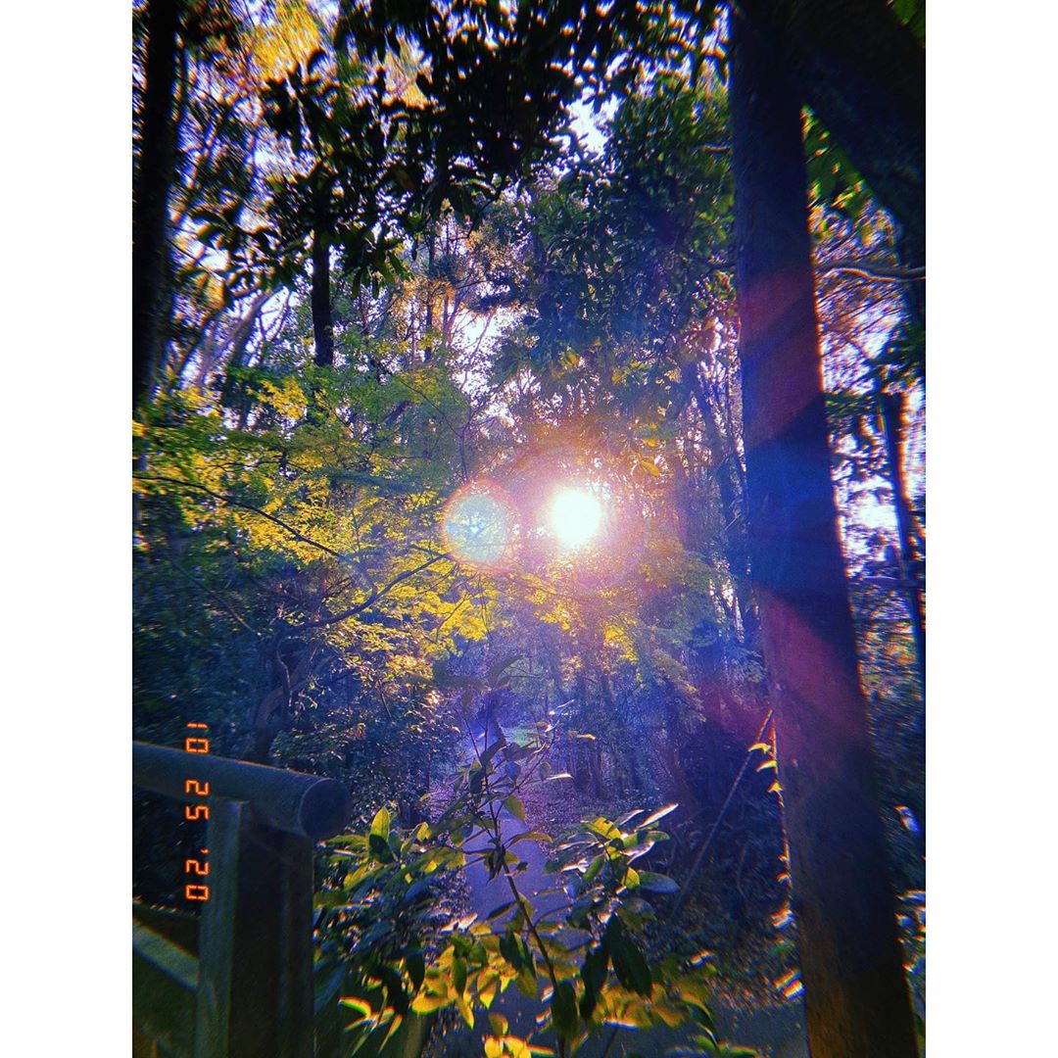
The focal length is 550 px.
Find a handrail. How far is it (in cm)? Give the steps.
Position in the image: (249, 786)
Edges: (132, 758), (351, 814)
Span in pixels = √((351 - 132)² + (814 - 758)²) = 226 px
Physical span ≈ 45.0 cm
Depth = focal length × physical span / span in pixels = 550 × 45.0 / 226 = 109.5 cm
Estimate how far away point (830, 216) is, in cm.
107.4
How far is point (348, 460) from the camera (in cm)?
140.6
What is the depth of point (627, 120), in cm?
129.2
